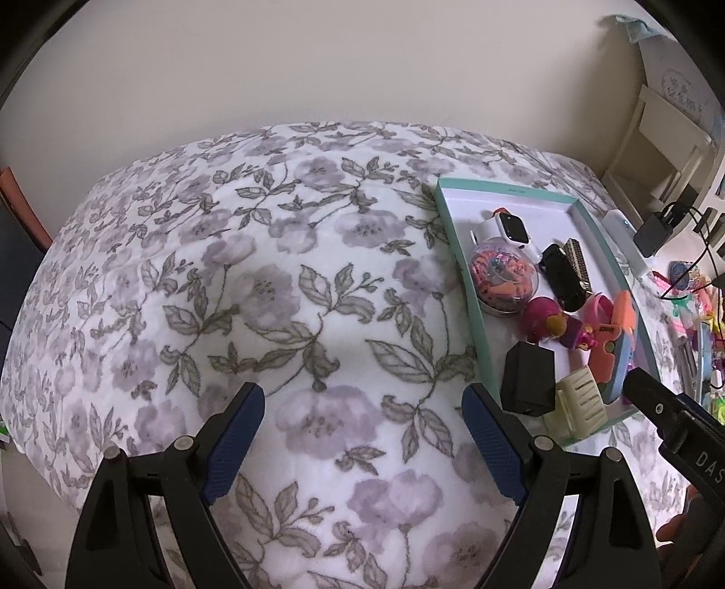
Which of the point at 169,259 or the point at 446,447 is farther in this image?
the point at 169,259

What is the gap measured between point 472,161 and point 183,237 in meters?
0.429

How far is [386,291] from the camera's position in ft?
0.825

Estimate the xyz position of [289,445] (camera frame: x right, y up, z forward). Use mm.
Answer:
(-54, -100, 188)

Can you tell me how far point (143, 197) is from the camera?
0.358m

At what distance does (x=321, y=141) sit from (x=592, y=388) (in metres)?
0.476

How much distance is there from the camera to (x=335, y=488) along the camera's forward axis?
0.172m

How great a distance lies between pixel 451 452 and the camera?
0.183 m

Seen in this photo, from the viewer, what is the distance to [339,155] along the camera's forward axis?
36.2cm

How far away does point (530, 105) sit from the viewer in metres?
0.352

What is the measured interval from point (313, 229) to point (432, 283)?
0.455ft

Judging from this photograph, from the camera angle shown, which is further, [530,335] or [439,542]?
[530,335]

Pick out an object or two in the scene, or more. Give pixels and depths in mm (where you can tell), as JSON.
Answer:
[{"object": "black charger block", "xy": [528, 378], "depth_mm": 177}, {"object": "teal-rimmed white tray", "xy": [457, 235]}]

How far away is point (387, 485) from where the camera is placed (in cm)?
17.3

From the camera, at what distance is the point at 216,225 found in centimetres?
30.2

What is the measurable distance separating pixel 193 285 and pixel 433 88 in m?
0.493

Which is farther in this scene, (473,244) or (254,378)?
(473,244)

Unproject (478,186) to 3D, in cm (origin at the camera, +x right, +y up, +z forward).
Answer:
(14.4, 15.4, 29.7)
